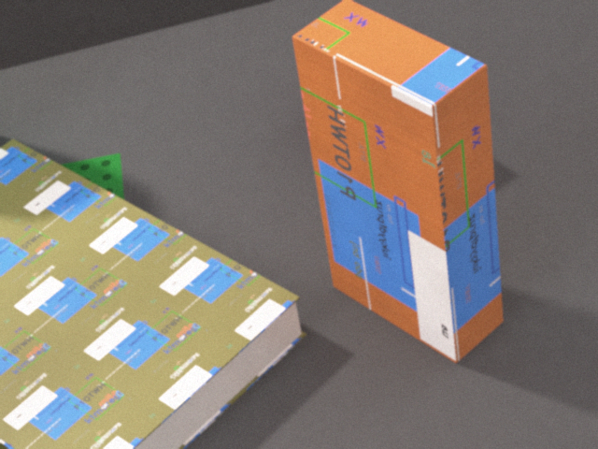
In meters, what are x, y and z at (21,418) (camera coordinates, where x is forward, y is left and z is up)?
(0.789, 0.136, -0.095)

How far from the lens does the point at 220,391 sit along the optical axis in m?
0.807

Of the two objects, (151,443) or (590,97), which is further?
(590,97)

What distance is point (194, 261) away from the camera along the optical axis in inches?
33.62

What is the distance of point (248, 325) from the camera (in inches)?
32.10

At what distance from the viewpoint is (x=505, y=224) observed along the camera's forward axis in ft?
2.906

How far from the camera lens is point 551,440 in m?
0.774

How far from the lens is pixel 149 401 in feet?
2.580

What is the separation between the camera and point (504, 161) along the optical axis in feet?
3.028

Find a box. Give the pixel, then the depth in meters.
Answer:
[404,174], 0.750 meters

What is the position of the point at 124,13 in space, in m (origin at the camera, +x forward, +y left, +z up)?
(1.402, 0.152, 0.183)

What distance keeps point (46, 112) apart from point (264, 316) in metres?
0.267

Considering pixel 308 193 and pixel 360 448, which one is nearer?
pixel 360 448

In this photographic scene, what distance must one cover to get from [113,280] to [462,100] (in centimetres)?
23.3

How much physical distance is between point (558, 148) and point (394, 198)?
0.190 meters

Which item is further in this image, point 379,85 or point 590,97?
point 590,97

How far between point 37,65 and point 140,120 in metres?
0.099

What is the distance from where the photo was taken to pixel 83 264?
2.833 feet
